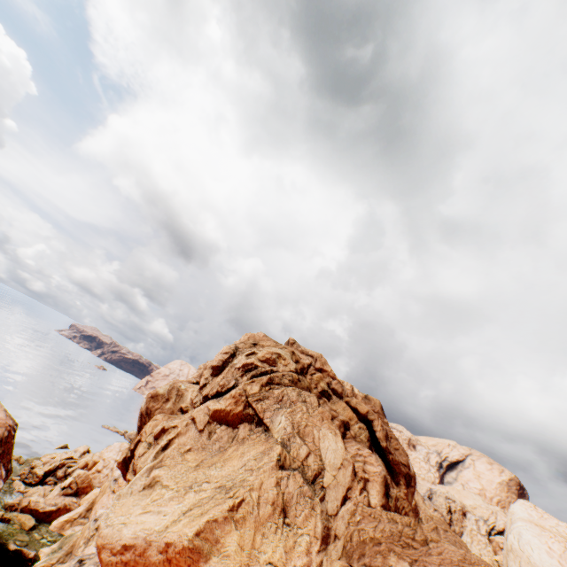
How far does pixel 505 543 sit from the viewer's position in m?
27.3

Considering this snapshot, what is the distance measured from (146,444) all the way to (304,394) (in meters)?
17.7

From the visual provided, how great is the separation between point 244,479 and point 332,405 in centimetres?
1597

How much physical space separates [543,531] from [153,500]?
116ft

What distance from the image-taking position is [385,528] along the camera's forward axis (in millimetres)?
24062

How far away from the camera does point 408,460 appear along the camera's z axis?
41.0 meters

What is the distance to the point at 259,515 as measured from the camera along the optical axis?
22547 mm

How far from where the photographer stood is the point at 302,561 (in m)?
21.5

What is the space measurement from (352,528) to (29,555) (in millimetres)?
37599

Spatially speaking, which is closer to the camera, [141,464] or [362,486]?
[141,464]

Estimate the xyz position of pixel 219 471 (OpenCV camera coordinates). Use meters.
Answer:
(-5.72, 16.77, 25.25)

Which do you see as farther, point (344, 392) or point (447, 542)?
point (344, 392)

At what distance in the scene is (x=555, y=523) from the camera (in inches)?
1128

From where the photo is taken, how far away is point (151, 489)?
24109 mm

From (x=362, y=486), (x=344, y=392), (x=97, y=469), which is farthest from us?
(x=97, y=469)

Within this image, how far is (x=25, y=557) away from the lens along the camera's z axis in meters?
32.7

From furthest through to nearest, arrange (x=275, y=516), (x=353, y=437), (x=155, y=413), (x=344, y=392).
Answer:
(x=155, y=413)
(x=344, y=392)
(x=353, y=437)
(x=275, y=516)

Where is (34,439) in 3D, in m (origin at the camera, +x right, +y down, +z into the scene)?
(-55.37, 34.71, 62.94)

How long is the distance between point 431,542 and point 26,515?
5273cm

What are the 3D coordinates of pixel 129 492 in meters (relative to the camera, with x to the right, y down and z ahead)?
(-12.89, 17.49, 23.77)

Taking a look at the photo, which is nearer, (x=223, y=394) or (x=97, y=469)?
(x=223, y=394)

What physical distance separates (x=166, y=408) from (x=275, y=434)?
22710 mm

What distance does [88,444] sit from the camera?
243 ft
